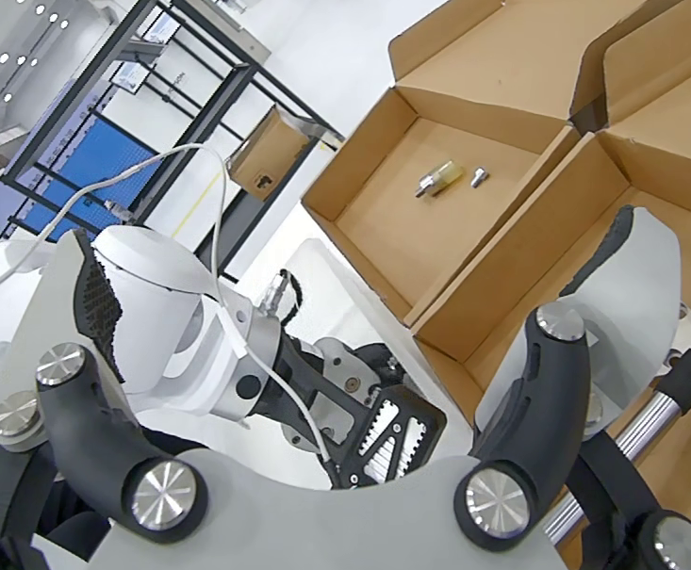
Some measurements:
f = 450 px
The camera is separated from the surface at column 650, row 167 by thirty-one centimetres.
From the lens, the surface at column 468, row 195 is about forty-nine centimetres away.
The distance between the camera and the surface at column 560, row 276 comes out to thirty-seven centimetres.
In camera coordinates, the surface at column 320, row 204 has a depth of sixty-three centimetres.
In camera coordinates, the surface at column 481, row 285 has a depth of thirty-seven centimetres.
